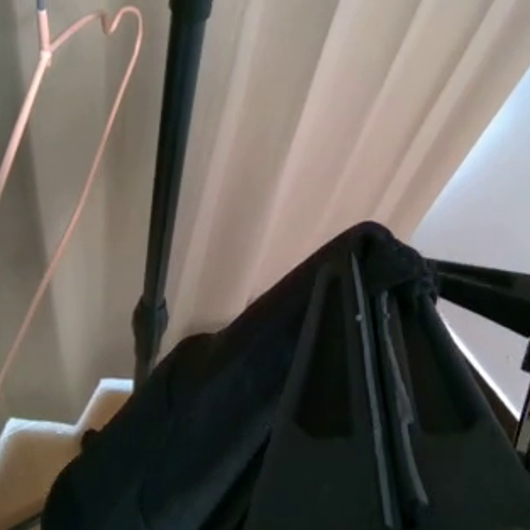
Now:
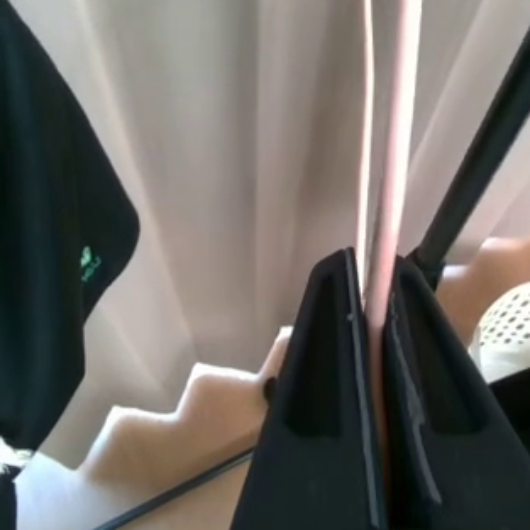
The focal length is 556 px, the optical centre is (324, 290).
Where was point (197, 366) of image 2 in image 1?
[11, 421]
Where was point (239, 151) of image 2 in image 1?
[26, 216]
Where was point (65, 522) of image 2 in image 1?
out of view
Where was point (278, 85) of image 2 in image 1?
[57, 165]
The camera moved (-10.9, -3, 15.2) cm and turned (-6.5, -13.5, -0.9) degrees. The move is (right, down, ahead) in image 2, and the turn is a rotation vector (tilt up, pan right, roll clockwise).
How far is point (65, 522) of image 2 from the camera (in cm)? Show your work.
In image 1: out of view, so can't triangulate
Estimated depth ≈ 107.2 cm
